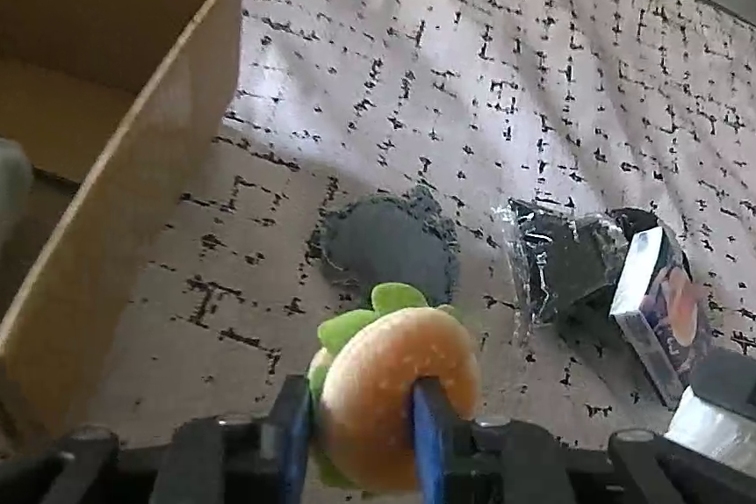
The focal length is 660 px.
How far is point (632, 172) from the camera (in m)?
0.376
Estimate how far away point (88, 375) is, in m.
0.212
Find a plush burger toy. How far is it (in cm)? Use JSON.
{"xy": [394, 397], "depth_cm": 13.5}
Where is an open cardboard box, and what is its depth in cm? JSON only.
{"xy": [190, 71], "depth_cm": 22.2}
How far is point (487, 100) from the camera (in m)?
0.379
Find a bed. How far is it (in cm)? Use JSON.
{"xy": [549, 45], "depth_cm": 42.8}
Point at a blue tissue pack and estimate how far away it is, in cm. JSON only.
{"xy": [663, 316], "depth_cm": 25.6}
